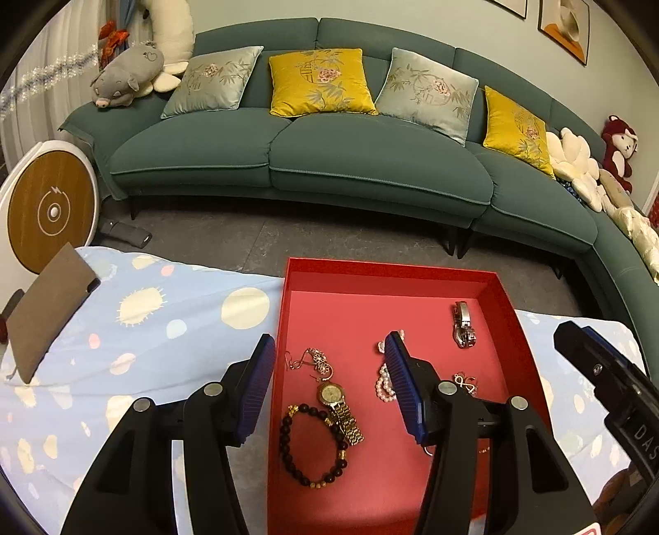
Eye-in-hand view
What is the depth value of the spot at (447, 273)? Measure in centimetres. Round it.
26 centimetres
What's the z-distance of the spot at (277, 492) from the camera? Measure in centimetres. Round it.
13 centimetres
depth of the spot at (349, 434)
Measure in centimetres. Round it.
18 centimetres
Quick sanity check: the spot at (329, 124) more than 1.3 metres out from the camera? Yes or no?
No
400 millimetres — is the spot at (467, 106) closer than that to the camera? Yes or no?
No
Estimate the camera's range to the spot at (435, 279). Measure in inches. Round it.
10 inches
